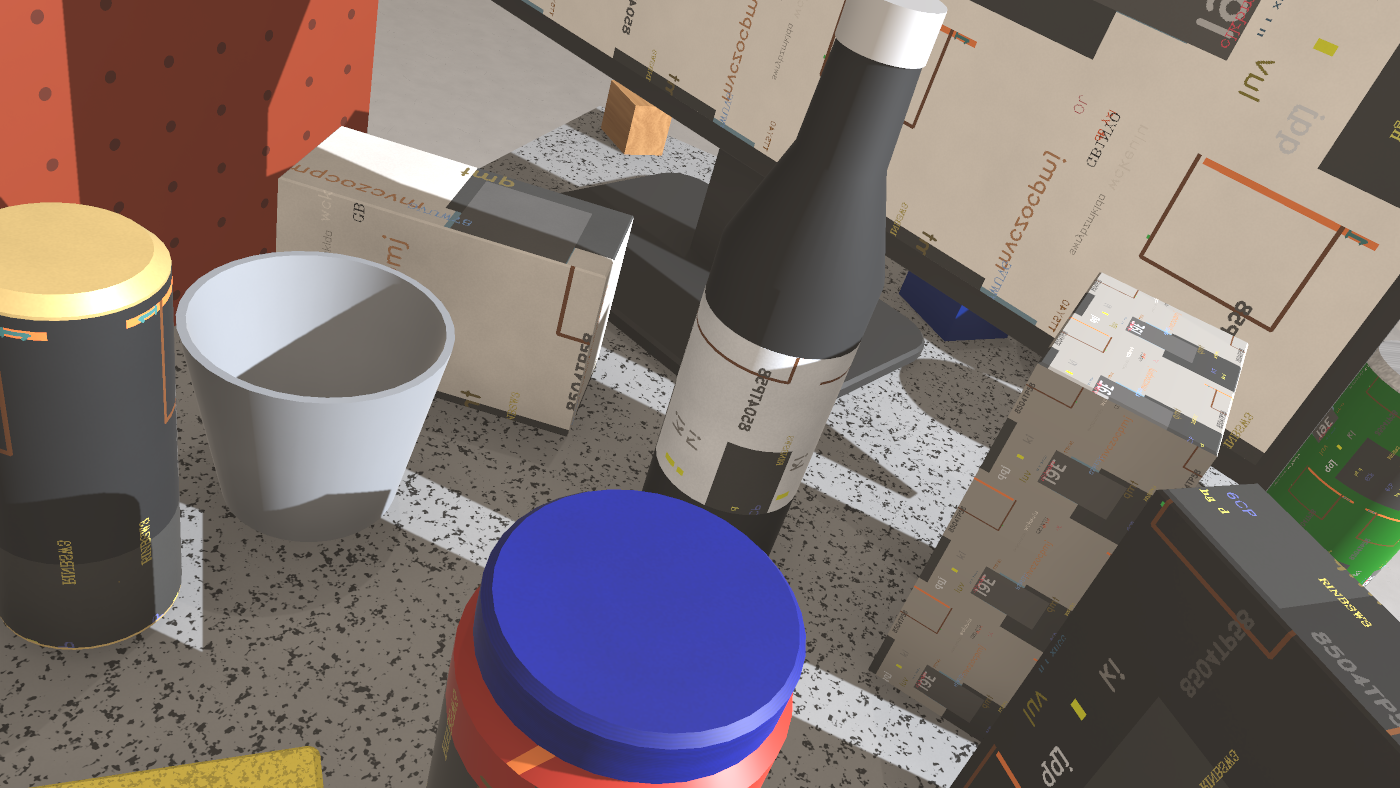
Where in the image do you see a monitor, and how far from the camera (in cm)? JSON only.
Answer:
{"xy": [1055, 173], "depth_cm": 45.6}

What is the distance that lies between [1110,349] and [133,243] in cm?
29.4

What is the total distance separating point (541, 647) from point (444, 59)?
9.992ft

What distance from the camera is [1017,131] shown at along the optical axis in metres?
0.46

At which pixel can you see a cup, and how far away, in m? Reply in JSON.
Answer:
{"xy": [312, 352], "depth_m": 0.419}

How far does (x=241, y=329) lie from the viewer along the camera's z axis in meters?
0.39

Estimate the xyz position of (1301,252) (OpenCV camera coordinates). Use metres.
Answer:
(0.228, -0.054, 0.400)

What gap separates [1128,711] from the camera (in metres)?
0.28

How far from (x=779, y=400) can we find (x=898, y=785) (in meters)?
0.14

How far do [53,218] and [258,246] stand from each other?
588mm

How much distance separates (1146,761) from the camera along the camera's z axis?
27.1 centimetres

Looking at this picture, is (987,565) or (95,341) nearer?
(95,341)

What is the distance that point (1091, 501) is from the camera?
1.102 feet

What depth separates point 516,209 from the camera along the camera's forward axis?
452 mm

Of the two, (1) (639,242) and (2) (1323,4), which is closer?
(2) (1323,4)

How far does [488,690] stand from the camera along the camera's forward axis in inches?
8.17

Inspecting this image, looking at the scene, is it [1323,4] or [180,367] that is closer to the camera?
[1323,4]

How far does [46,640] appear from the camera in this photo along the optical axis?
0.32m

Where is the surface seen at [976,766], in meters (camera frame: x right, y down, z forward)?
(0.087, 0.117, 0.331)
